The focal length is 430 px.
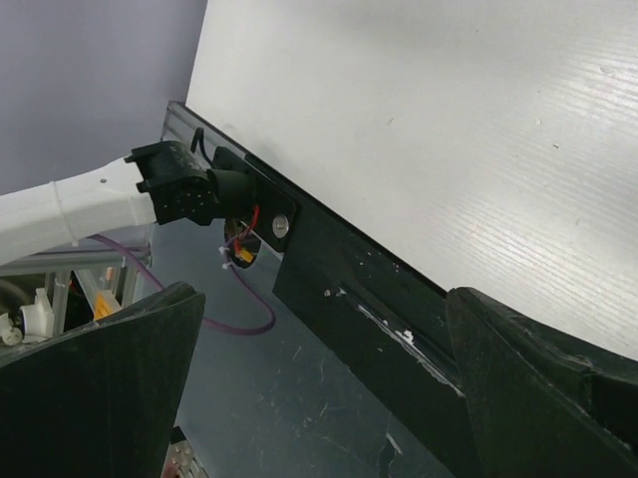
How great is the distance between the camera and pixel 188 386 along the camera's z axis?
74.0 cm

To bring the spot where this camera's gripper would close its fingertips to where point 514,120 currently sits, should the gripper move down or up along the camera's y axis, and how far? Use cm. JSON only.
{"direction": "up", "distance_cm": 10.9}

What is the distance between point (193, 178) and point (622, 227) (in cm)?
39.8

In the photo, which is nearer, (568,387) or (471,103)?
(568,387)

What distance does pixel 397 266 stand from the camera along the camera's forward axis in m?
0.41

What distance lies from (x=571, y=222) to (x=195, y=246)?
55.4 centimetres

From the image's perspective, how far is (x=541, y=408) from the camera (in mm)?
82

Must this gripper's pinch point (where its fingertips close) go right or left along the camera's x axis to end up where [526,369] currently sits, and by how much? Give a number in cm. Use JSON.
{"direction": "right", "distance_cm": 4.2}

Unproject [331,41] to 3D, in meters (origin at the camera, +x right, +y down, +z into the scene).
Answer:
(0.014, -0.216, 0.466)

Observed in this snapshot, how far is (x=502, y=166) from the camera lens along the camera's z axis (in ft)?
1.10

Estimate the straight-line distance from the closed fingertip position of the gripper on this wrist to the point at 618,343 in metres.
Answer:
0.25

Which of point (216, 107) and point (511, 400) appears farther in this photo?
point (216, 107)

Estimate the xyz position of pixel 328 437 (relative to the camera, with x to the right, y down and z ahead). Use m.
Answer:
(0.011, 0.227, 0.491)

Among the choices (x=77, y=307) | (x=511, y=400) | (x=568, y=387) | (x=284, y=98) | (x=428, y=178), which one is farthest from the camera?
(x=77, y=307)

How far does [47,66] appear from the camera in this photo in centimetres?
62.2

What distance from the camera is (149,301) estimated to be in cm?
12.4

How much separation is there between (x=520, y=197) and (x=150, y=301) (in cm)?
29.2

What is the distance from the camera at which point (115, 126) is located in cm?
72.3

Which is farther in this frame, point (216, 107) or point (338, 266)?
point (216, 107)

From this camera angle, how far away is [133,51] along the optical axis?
2.217 ft

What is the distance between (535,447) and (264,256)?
495mm

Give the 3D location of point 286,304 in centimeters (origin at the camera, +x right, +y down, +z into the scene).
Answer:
(-3.9, 8.1, 53.4)

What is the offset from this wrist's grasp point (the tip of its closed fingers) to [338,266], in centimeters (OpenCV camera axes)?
(2.0, 1.2, 32.0)

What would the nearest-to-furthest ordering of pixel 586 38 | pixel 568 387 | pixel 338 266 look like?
pixel 568 387 < pixel 586 38 < pixel 338 266

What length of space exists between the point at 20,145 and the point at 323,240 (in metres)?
0.51

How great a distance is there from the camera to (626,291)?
278 mm

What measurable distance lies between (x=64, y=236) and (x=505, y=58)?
0.45m
